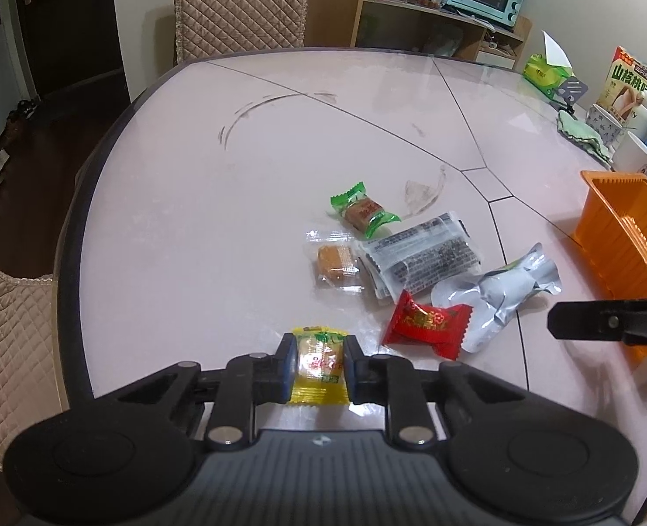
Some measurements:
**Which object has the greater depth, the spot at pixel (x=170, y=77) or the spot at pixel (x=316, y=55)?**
spot at pixel (x=316, y=55)

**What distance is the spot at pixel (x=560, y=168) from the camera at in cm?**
35.9

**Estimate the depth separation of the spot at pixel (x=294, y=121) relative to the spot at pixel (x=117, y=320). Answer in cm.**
14.1

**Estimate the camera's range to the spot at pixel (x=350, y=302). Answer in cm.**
19.8

